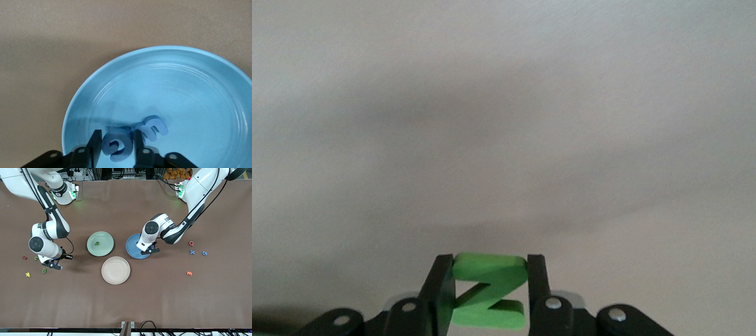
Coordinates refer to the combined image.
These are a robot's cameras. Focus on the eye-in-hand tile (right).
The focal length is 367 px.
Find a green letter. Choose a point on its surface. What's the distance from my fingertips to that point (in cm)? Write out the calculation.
Where the fingertips would meet: pixel (490, 273), depth ≈ 16.4 cm
Green letter: pixel (485, 291), depth ≈ 14.5 cm
Forward = object depth - fingertip depth = 14.5 - 16.4 = -1.9 cm
Right of the fingertips ≈ -0.1 cm
Down from the fingertips ≈ 0.1 cm
Total distance = √(forward² + right² + down²) = √((-1.9)² + (-0.1)² + 0.1²) = 1.9 cm
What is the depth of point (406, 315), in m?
0.111
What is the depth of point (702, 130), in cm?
20.8
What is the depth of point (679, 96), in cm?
20.3
